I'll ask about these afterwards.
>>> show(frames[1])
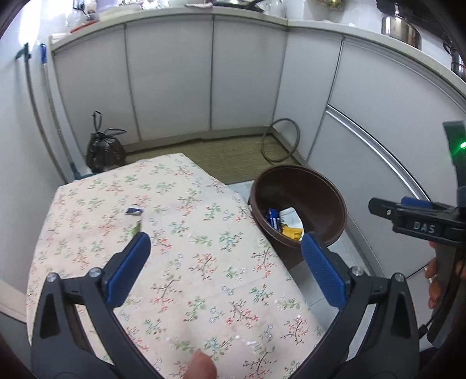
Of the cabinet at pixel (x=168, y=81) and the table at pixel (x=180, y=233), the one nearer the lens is the table.
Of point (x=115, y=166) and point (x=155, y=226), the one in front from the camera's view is point (x=155, y=226).
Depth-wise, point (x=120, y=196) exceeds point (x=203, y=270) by 4.1 in.
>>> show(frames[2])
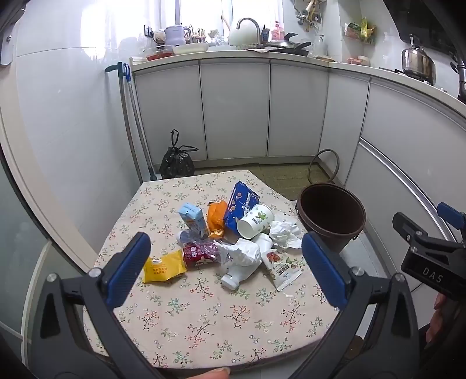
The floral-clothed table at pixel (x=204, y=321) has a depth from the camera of 11.5 in.
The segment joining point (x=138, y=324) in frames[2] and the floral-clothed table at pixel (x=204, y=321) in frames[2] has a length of 5.9 in.
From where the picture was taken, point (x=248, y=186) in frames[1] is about 31.8 in away.
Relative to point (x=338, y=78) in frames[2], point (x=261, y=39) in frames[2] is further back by 13.4 in.
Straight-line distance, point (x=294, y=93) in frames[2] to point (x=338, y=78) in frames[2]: 12.0 in.
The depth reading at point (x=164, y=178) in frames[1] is 18.0 in.
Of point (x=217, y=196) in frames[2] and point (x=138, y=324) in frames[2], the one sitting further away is point (x=217, y=196) in frames[2].
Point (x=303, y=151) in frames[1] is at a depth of 33.0 in.
